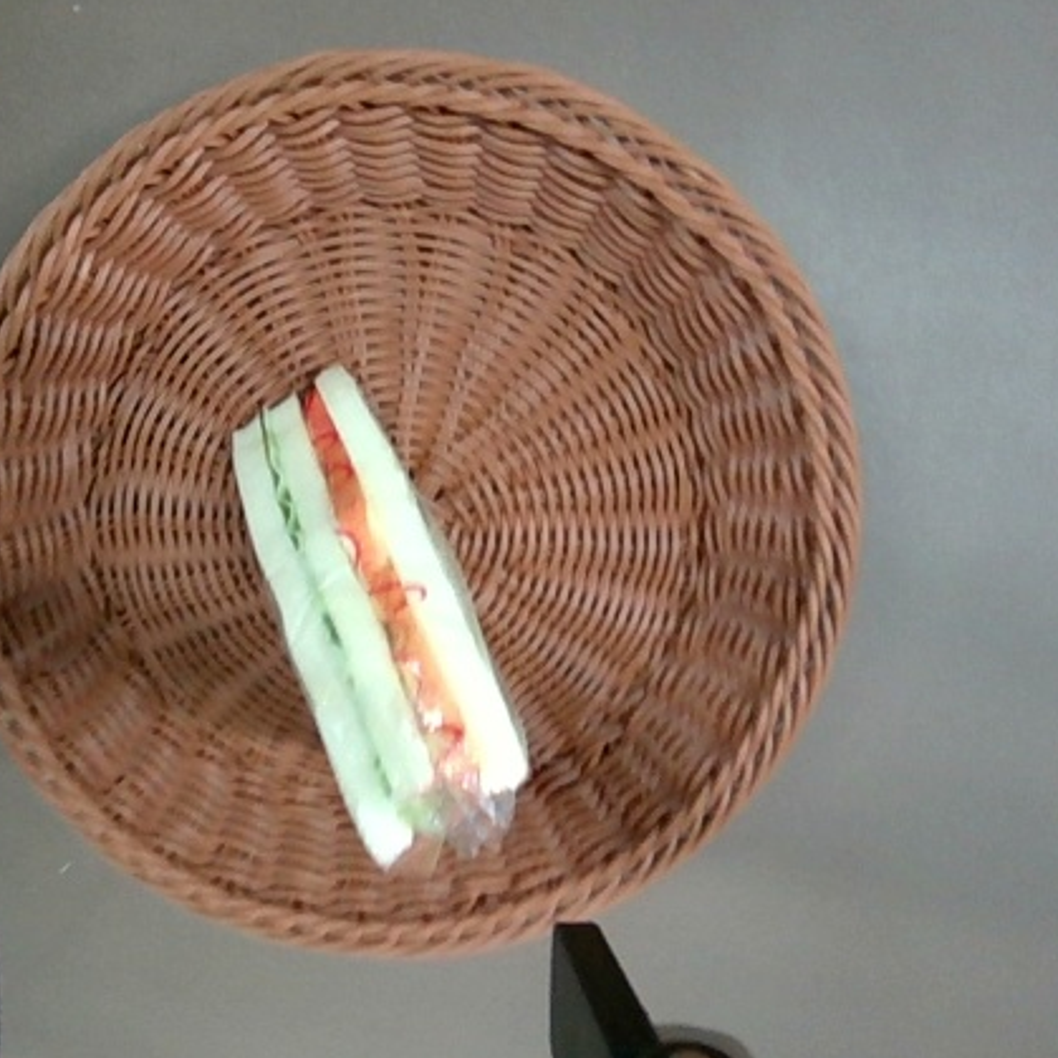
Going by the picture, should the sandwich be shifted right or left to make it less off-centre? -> Right.
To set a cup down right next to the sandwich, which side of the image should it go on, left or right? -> Left.
